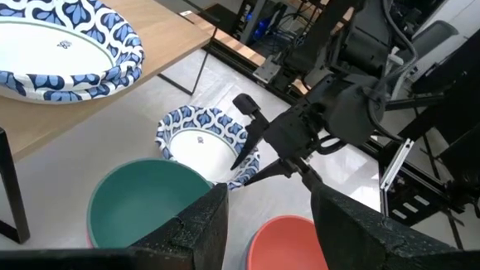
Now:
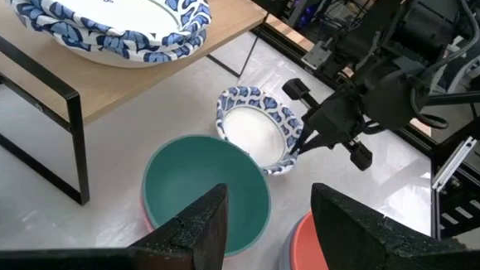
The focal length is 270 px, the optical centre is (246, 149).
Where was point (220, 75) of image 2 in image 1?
[172, 94]
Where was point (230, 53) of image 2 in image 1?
[181, 71]
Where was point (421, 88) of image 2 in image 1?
moved
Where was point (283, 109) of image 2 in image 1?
[234, 125]
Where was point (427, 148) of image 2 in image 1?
[374, 151]
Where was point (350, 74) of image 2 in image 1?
[301, 87]
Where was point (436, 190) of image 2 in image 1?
[384, 189]
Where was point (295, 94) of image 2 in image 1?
[247, 109]
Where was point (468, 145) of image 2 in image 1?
[407, 146]
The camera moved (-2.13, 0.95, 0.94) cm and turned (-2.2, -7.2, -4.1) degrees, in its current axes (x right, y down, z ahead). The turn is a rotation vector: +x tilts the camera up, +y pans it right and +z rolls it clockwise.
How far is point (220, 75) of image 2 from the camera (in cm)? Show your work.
In image 1: (172, 94)
Lens distortion: small
With the camera's turn undone = (172, 94) rotated by (2.2, 7.2, 4.1) degrees = (211, 81)
Disparity in x = 211 - 220 = -9 px, too small to triangulate
Depth by eye ≈ 57.5 cm
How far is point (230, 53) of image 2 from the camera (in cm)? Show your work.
In image 1: (181, 71)
Lens distortion: small
With the camera's turn undone = (181, 71) rotated by (2.2, 7.2, 4.1) degrees = (221, 58)
Disparity in x = 221 - 230 = -9 px, too small to triangulate
Depth by eye ≈ 63.6 cm
